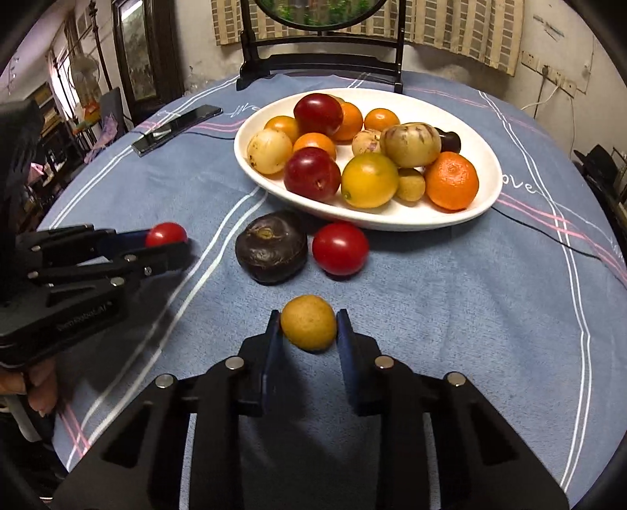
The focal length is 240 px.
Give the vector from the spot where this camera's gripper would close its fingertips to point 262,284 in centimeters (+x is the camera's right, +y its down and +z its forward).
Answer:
(-3.0, -1.9, 1.3)

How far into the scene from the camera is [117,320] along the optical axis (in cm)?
7.4

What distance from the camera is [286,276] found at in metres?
0.14

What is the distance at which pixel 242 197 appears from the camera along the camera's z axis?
0.19 metres

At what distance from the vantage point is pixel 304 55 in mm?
399

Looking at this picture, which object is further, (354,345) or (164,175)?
(164,175)

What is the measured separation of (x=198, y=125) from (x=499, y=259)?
400mm

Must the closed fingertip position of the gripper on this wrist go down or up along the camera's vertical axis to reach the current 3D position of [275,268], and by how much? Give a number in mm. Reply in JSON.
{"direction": "up", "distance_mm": 30}

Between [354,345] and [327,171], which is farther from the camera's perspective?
[327,171]

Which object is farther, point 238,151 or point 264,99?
point 264,99

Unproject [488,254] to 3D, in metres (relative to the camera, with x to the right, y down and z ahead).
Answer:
(0.131, -0.001, 0.143)

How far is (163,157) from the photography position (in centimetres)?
25.7

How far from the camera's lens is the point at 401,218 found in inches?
4.87

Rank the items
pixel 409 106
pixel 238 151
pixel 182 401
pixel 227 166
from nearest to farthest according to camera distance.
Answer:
pixel 182 401, pixel 238 151, pixel 227 166, pixel 409 106

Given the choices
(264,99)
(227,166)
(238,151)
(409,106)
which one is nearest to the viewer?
(238,151)

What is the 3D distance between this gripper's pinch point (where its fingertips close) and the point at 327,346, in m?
0.02

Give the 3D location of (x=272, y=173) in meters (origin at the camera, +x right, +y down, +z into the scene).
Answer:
(-0.030, -0.065, 0.180)

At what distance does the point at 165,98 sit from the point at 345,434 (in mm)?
1742

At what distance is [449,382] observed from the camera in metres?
0.06

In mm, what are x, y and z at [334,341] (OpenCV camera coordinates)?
(13, 44, 119)

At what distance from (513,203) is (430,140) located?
13.3 cm

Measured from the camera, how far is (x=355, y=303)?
0.433 ft

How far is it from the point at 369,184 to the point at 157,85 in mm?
1665

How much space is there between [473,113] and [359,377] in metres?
0.46

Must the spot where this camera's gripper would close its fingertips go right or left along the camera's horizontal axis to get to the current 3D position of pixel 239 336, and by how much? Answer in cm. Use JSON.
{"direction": "left", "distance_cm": 4.0}

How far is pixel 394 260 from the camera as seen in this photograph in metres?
0.15

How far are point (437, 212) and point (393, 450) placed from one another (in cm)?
16.3
